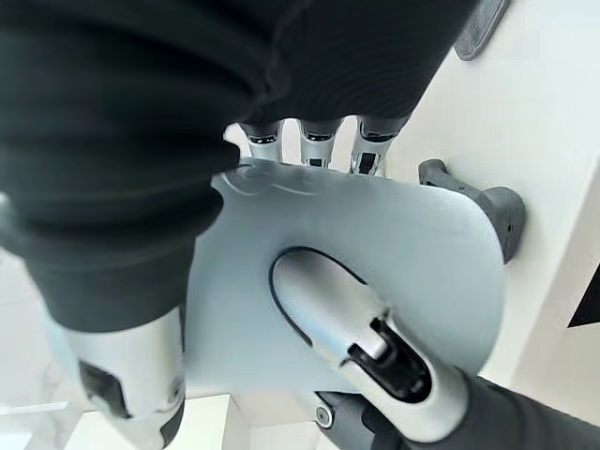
(1) I need to know: is the spot at pixel x=252, y=187 nearer the camera than the spot at pixel x=226, y=59 is? Yes or no?
Solution: No
(2) Depth order question: does the spot at pixel x=197, y=331 come after the spot at pixel x=91, y=384 going away from the camera? Yes or no?
Solution: Yes
(3) How far off is the spot at pixel x=196, y=367 from whoever took this picture in centimeters? A rough figure will do. Answer in a sentence.
Solution: In this image, the depth of the spot at pixel x=196, y=367 is roughly 10 centimeters.
(4) is the spot at pixel x=165, y=329 behind the spot at pixel x=112, y=18 depth-wise
Yes or no?
Solution: Yes
